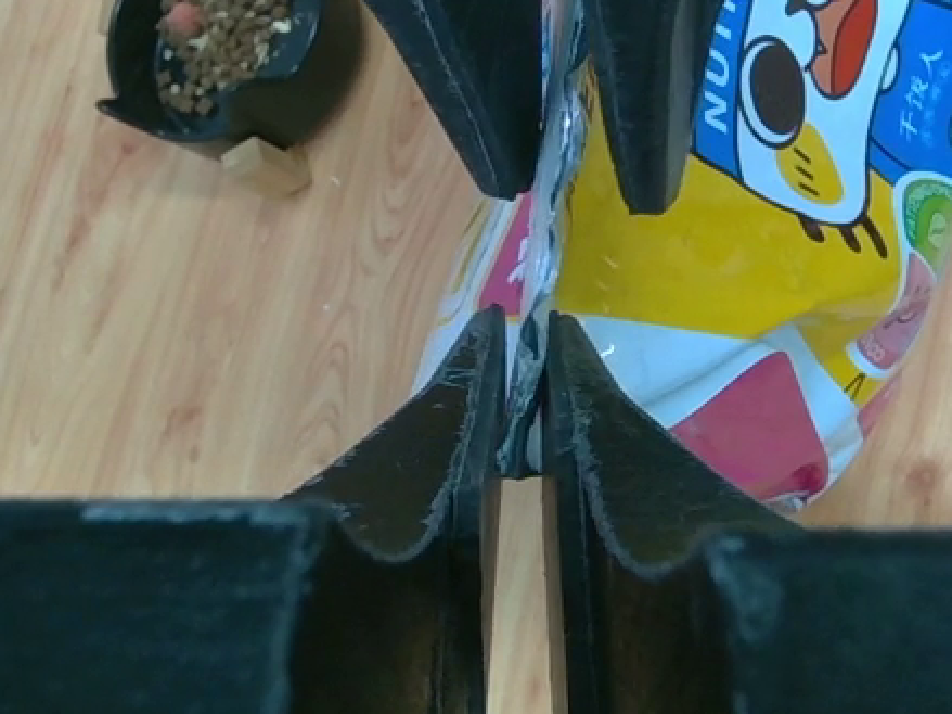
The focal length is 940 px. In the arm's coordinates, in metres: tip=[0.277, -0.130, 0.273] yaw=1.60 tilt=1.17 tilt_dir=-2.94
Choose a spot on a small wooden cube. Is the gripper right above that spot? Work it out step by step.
Small wooden cube: at (265, 166)
Going straight down, the gripper lands at: (764, 409)
Error right in the picture ≈ -0.222 m
Error up in the picture ≈ 0.114 m
Picture right, in the arm's axes = (cos(yaw), sin(yaw)) = (cos(1.60), sin(1.60)) = (-0.029, 1.000)
Picture up, in the arm's axes = (-sin(yaw), cos(yaw)) = (-1.000, -0.029)
Move = error right × picture right + error up × picture up = -0.222 × (-0.029, 1.000) + 0.114 × (-1.000, -0.029) = (-0.108, -0.225) m
New position = tip + move = (0.277, -0.130) + (-0.108, -0.225) = (0.169, -0.355) m
Distance to move = √((-0.108)² + (-0.225)²) = 0.250 m
Lined up (within 0.02 m)? 0.250 ≥ 0.02, so no
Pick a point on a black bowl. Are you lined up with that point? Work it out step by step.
Black bowl: at (330, 57)
Going straight down, the gripper lands at: (764, 409)
Error right in the picture ≈ -0.193 m
Error up in the picture ≈ 0.168 m
Picture right, in the arm's axes = (cos(yaw), sin(yaw)) = (cos(1.60), sin(1.60)) = (-0.029, 1.000)
Picture up, in the arm's axes = (-sin(yaw), cos(yaw)) = (-1.000, -0.029)
Move = error right × picture right + error up × picture up = -0.193 × (-0.029, 1.000) + 0.168 × (-1.000, -0.029) = (-0.162, -0.198) m
New position = tip + move = (0.277, -0.130) + (-0.162, -0.198) = (0.115, -0.328) m
Distance to move = √((-0.162)² + (-0.198)²) = 0.256 m
Lined up (within 0.02 m)? 0.256 ≥ 0.02, so no
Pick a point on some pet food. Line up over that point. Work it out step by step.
Pet food: at (226, 18)
Going straight down, the gripper lands at: (764, 409)
Error right in the picture ≈ -0.254 m
Error up in the picture ≈ 0.196 m
Picture right, in the arm's axes = (cos(yaw), sin(yaw)) = (cos(1.60), sin(1.60)) = (-0.029, 1.000)
Picture up, in the arm's axes = (-sin(yaw), cos(yaw)) = (-1.000, -0.029)
Move = error right × picture right + error up × picture up = -0.254 × (-0.029, 1.000) + 0.196 × (-1.000, -0.029) = (-0.189, -0.260) m
New position = tip + move = (0.277, -0.130) + (-0.189, -0.260) = (0.088, -0.390) m
Distance to move = √((-0.189)² + (-0.260)²) = 0.321 m
Lined up to begin with (within 0.02 m)? 0.321 ≥ 0.02, so no
